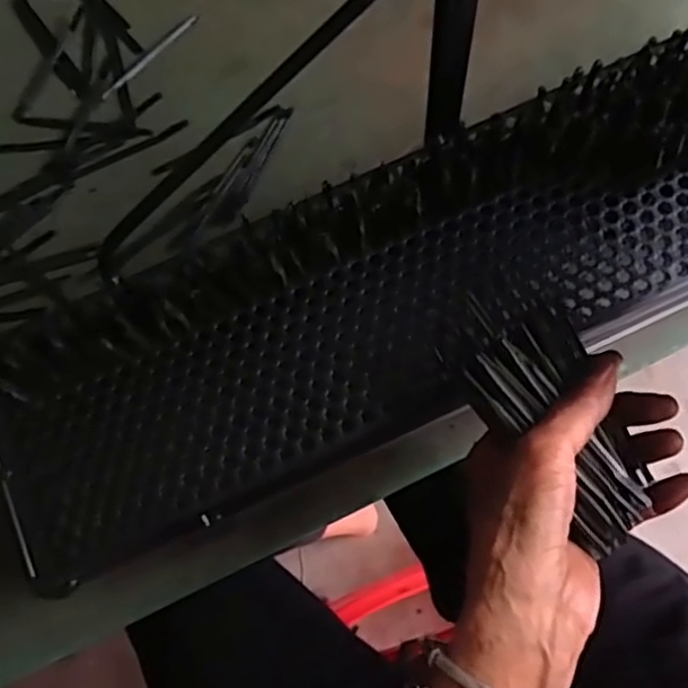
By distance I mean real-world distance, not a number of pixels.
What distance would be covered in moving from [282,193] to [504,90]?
19.2 centimetres

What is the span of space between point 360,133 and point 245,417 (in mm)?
255

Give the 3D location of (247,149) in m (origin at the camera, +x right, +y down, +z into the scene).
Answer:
(-0.072, -0.146, 0.514)

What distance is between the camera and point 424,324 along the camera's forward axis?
1.219ft

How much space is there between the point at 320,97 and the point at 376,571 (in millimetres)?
691

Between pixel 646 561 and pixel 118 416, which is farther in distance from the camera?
pixel 646 561

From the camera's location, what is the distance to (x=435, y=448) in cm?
44.8

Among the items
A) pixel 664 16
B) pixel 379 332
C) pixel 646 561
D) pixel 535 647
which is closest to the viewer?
pixel 535 647

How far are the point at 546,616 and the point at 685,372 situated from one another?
2.962ft

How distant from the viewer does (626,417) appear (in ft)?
1.129

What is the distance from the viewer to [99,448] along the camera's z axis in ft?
1.213

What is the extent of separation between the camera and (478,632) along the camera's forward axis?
0.273 meters

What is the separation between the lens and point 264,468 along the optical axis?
1.178 ft

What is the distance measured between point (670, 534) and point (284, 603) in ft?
2.369

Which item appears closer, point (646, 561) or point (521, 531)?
point (521, 531)

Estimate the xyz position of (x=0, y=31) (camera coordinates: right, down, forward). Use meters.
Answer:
(-0.277, -0.252, 0.552)

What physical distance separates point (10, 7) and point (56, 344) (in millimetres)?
358

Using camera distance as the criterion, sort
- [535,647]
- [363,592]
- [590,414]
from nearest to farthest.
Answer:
1. [535,647]
2. [590,414]
3. [363,592]

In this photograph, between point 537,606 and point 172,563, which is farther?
point 172,563

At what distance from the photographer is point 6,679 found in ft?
1.352

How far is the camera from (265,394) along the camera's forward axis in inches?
14.57

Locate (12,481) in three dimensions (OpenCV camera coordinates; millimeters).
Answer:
(-178, 74, 368)

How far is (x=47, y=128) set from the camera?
1.729 feet
